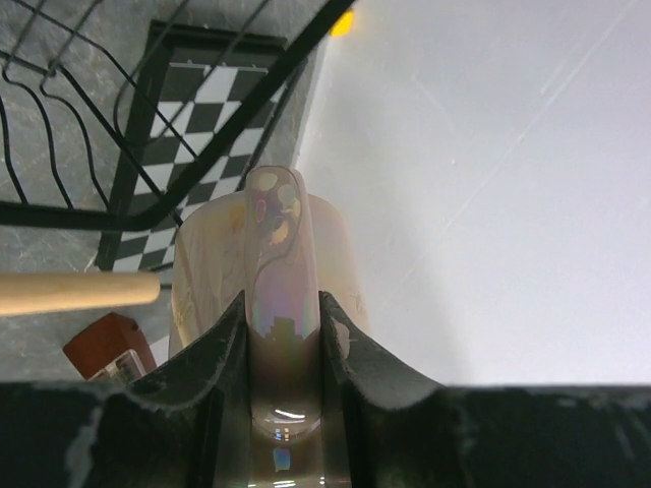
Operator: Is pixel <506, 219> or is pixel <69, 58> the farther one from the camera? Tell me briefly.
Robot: Pixel <506, 219>, by depth.
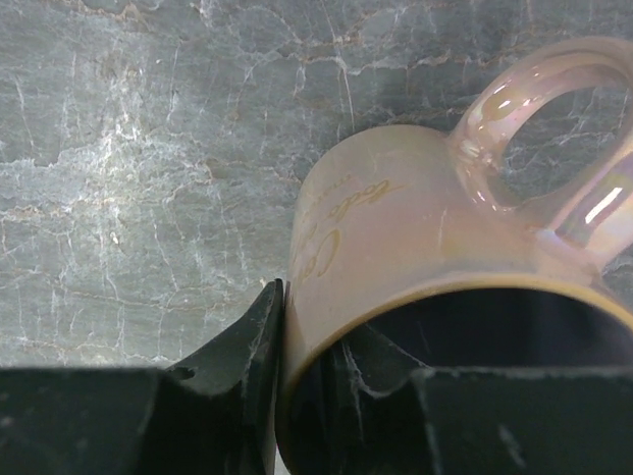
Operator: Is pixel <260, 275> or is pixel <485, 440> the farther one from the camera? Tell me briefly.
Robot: Pixel <260, 275>, by depth.
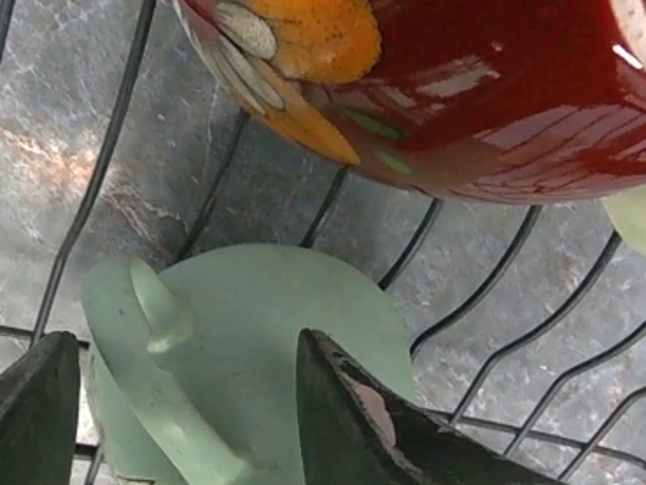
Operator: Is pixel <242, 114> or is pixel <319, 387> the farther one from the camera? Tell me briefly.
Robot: Pixel <242, 114>, by depth.
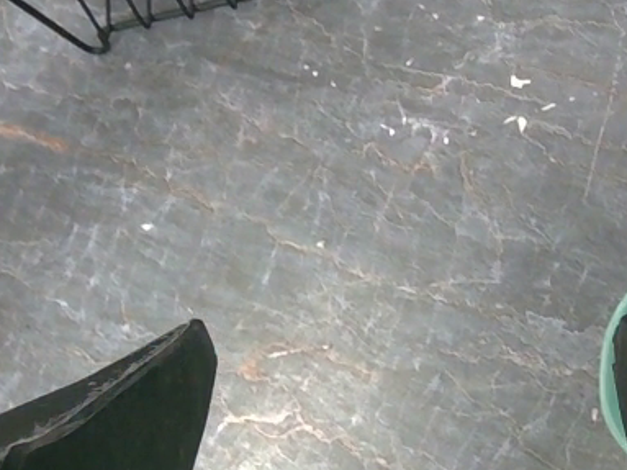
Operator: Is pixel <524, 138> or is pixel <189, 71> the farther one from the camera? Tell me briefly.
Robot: Pixel <189, 71>, by depth.
